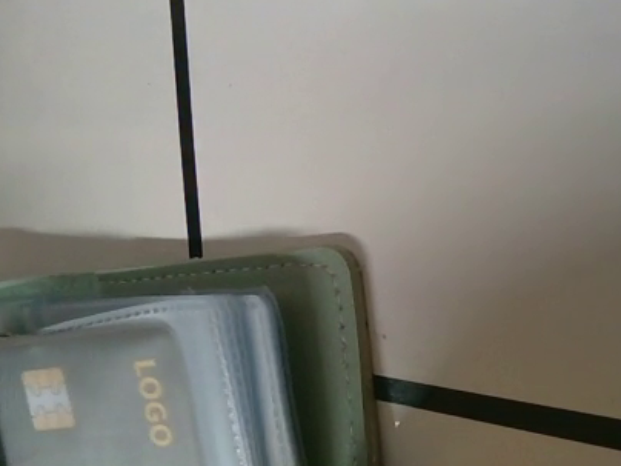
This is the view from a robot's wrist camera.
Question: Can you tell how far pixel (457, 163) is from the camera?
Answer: 8.0 cm

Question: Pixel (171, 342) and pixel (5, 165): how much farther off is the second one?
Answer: 6.6 cm

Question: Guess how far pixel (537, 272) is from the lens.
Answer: 7.4 cm

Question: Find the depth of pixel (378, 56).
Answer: 8.7 cm

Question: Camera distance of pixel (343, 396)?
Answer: 9.2 cm

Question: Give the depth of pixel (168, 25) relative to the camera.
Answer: 11.6 cm

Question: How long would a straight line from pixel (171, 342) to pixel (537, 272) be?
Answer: 5.7 cm

